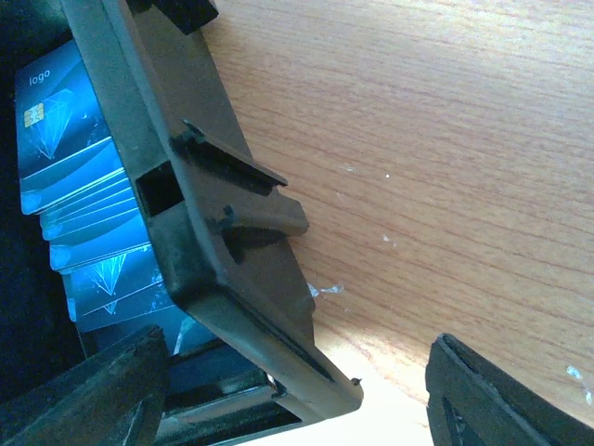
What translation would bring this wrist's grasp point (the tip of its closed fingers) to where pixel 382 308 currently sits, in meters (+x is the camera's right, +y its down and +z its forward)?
(0.027, -0.004, 0.025)

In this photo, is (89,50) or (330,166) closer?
(89,50)

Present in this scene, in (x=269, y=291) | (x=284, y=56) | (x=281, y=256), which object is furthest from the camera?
(x=284, y=56)

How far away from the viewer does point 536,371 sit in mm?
107

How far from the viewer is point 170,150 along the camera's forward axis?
67 millimetres

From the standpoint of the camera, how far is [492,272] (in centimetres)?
11.2

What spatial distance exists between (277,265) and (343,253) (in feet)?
0.10

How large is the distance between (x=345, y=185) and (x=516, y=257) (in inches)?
2.27

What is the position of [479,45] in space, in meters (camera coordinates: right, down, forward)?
(0.059, -0.056, 0.116)

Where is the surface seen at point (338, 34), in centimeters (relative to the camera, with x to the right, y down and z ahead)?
(1.5, -6.7, 12.9)

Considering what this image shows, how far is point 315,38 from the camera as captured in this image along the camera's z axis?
0.13 metres

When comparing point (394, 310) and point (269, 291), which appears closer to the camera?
point (269, 291)

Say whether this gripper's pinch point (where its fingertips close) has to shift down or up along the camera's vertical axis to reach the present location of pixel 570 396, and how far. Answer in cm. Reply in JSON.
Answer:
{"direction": "down", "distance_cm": 1.8}

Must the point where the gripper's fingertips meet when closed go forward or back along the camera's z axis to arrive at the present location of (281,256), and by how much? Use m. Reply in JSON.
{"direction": "forward", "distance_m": 0.018}

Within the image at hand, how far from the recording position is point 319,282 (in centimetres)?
12.7

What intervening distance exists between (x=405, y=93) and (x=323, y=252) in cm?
6.1

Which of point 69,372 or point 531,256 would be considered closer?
point 69,372

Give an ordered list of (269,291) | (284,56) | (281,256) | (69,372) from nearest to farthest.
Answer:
(69,372), (269,291), (281,256), (284,56)

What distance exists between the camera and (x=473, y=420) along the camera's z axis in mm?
71

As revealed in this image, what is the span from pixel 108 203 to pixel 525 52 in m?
0.15

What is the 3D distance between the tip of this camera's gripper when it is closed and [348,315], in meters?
0.03

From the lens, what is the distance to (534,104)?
111 mm

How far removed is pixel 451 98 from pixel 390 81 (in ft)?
0.07

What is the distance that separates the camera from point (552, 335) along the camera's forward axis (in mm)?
106

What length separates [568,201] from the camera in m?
0.11

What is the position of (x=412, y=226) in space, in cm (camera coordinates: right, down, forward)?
(3.8, 0.2, 11.9)

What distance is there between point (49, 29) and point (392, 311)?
178 millimetres
